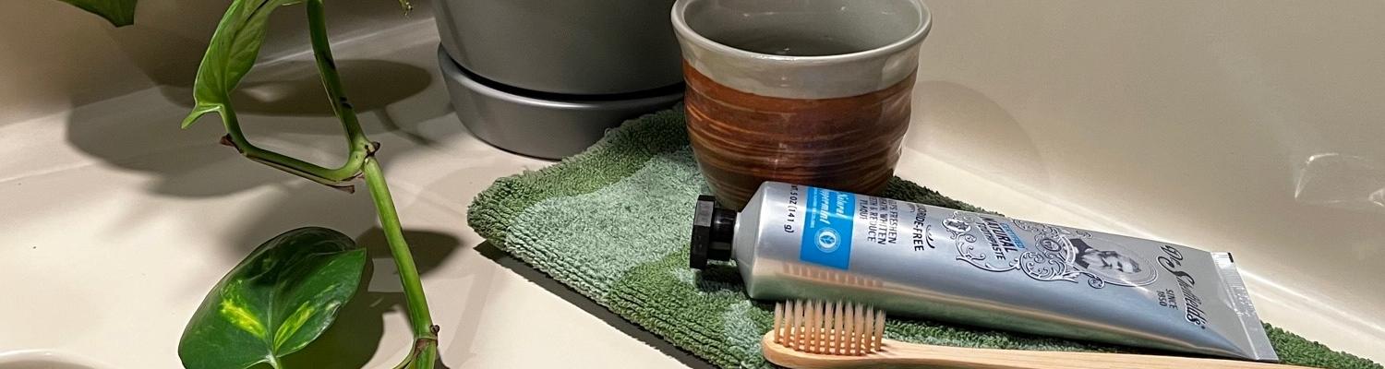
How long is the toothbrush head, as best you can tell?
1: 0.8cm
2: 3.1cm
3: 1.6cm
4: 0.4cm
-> 2
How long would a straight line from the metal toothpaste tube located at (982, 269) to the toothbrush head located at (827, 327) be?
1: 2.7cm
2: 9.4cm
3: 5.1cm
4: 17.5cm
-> 3
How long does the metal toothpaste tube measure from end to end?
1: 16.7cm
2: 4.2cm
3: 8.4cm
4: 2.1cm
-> 1
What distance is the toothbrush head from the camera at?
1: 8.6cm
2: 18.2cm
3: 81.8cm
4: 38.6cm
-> 4
